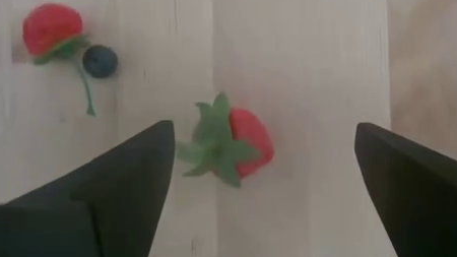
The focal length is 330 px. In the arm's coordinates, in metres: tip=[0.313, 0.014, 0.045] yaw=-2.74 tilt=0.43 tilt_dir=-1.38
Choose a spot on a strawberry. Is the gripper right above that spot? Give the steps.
Strawberry: pixel (229, 149)
Where the gripper would land: (251, 130)
Error right in the image: about -0.010 m
Error up in the image: about -0.009 m
Image right, in the arm's axes = (cos(yaw), sin(yaw)) = (cos(-2.74), sin(-2.74)) = (-0.920, -0.391)
Image up, in the arm's axes = (-sin(yaw), cos(yaw)) = (0.391, -0.920)
Move = error right * image right + error up * image up = -0.010 * (-0.920, -0.391) + (-0.009) * (0.391, -0.920) = (0.006, 0.012) m
New position = tip + move = (0.313, 0.014) + (0.006, 0.012) = (0.319, 0.026) m
Length of the move = sqrt(0.006^2 + 0.012^2) = 0.013 m
Lined up (within 0.02 m)? 0.013 < 0.02, so yes
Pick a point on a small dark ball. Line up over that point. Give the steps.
Small dark ball: pixel (100, 57)
Where the gripper would land: (251, 130)
Error right in the image: about -0.072 m
Error up in the image: about 0.034 m
Image right, in the arm's axes = (cos(yaw), sin(yaw)) = (cos(-2.74), sin(-2.74)) = (-0.920, -0.391)
Image up, in the arm's axes = (-sin(yaw), cos(yaw)) = (0.391, -0.920)
Move = error right * image right + error up * image up = -0.072 * (-0.920, -0.391) + 0.034 * (0.391, -0.920) = (0.080, -0.003) m
New position = tip + move = (0.313, 0.014) + (0.080, -0.003) = (0.393, 0.011) m
Length of the move = sqrt(0.080^2 + (-0.003)^2) = 0.080 m
Lined up already (within 0.02 m)? 0.080 >= 0.02, so no
